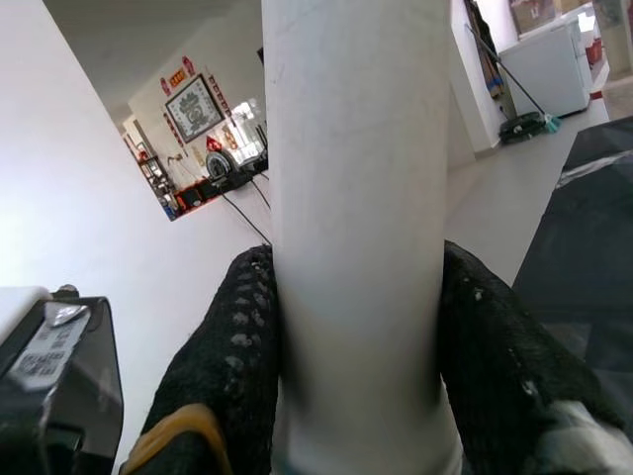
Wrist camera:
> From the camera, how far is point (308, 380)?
Somewhere near 7.6 centimetres.
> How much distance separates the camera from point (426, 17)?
That's 6.3 centimetres.
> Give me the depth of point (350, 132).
It's about 6.4 centimetres away.
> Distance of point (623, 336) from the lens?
Point (623, 336) sits about 28.1 centimetres away.
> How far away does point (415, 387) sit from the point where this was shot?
Roughly 7.6 centimetres.
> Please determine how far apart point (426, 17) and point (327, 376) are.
6.4 centimetres
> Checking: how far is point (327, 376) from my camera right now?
The camera is 7.4 centimetres from point (327, 376).
